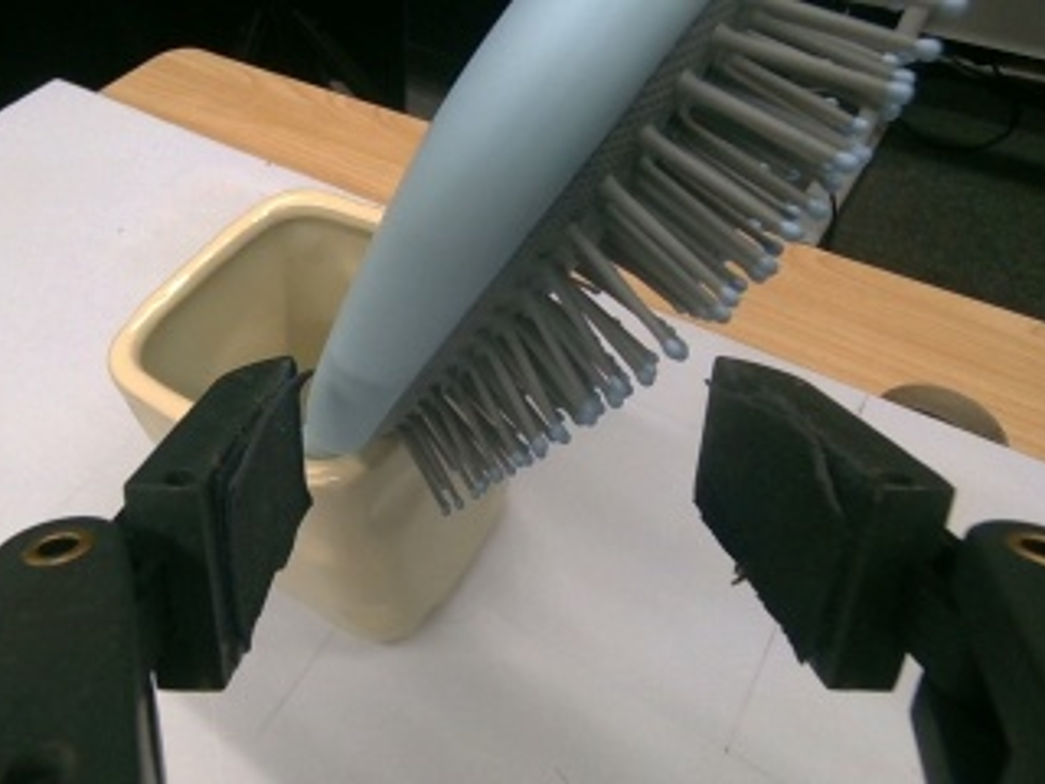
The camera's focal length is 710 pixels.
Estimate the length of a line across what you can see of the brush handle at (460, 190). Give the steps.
Actual size ≈ 1.4 cm
Edge pixels: (415, 156), (521, 237)
Apparent size = √((521 - 415)² + (237 - 156)²) = 133 px
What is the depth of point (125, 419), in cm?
29.3
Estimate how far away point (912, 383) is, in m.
0.300
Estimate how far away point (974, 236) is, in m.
1.281
